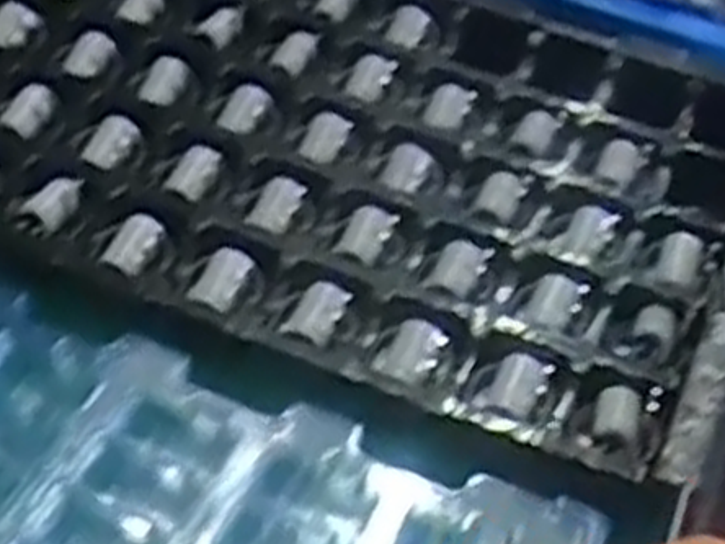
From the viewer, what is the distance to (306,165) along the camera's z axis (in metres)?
0.44

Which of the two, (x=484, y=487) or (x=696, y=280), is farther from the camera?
(x=696, y=280)

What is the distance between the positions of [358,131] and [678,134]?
11.6 cm

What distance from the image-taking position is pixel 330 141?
45.5cm

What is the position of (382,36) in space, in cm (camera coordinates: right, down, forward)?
(0.8, -9.0, 50.5)

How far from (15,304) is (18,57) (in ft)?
0.40

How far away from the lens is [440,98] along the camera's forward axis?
48.4 centimetres

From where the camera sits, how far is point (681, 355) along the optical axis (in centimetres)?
41.4

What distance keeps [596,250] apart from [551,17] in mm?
125

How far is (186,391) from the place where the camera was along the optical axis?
1.228 feet

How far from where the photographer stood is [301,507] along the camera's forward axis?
1.151 feet

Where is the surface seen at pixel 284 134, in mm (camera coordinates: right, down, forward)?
(-28, -48, 464)

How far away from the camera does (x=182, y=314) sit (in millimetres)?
384

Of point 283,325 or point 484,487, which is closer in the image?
point 484,487

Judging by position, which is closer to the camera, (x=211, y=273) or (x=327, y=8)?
(x=211, y=273)

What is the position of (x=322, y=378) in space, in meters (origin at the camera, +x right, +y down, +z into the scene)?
(-0.012, 0.031, 0.374)

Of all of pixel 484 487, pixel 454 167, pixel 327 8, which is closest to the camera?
pixel 484 487

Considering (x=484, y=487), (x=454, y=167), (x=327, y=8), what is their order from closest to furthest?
1. (x=484, y=487)
2. (x=454, y=167)
3. (x=327, y=8)

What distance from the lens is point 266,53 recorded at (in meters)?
0.50

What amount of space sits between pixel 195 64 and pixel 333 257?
109 millimetres

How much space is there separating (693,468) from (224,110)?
0.701 ft

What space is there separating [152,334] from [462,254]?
105 millimetres

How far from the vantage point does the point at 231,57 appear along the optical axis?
1.598 ft
